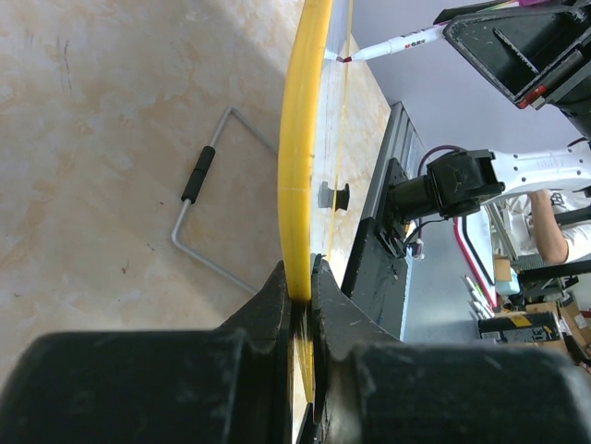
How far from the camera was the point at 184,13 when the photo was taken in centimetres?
31.2

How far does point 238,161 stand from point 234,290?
115 mm

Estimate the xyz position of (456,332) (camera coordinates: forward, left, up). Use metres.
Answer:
(0.690, -0.301, -0.211)

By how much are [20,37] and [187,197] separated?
0.130 m

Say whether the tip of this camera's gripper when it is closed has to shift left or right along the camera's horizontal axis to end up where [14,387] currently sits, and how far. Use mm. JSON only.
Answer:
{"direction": "left", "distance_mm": 26}

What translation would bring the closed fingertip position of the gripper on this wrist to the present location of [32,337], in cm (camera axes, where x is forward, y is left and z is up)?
(2.3, 13.0, -3.6)

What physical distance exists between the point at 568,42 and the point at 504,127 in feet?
1.875

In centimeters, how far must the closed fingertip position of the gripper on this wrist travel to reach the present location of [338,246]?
28.1

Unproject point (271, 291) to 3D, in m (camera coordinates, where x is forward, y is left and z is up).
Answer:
(0.105, 0.008, -0.020)

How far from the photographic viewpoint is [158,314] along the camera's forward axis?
22.7 cm

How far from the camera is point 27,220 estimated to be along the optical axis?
182 mm

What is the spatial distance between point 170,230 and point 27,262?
8.6 cm

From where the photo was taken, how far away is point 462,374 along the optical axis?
0.031 metres

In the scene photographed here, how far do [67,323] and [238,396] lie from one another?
19.1cm

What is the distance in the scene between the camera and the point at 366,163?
0.557 meters

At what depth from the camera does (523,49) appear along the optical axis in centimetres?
25.6

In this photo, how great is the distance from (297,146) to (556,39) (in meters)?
0.281

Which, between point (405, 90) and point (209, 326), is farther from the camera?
point (405, 90)

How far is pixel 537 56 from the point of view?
0.847ft

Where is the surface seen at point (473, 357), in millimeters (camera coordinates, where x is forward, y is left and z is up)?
(31, -15, -12)

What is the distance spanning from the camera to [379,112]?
67.1 centimetres

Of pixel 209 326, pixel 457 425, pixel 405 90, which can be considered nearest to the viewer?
pixel 457 425

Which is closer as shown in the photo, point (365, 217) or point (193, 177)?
point (193, 177)

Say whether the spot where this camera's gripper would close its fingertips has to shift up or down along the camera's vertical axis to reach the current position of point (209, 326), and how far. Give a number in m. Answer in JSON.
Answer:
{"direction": "down", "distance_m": 0.055}

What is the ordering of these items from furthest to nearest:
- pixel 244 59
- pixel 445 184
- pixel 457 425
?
pixel 445 184 > pixel 244 59 > pixel 457 425

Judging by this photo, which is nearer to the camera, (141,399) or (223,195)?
(141,399)

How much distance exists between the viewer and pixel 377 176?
0.571m
